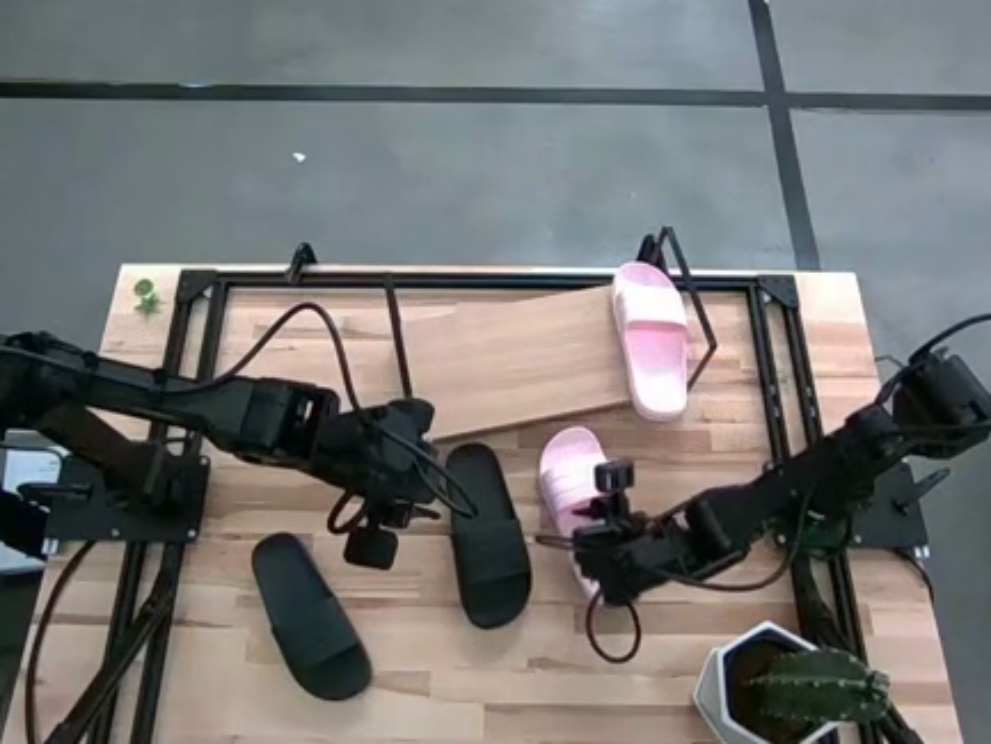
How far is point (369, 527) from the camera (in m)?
0.758
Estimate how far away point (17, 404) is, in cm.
64.8
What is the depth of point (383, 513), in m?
0.773
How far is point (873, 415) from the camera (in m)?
0.669
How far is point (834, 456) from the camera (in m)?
0.689
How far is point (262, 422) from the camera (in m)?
0.653
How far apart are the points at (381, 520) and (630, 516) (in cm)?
30.8
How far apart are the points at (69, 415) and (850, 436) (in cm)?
77.7
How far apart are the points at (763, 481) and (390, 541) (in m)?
0.383
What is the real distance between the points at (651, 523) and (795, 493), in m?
0.185
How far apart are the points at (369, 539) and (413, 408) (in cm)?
14.7
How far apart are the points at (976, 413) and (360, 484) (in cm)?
57.7
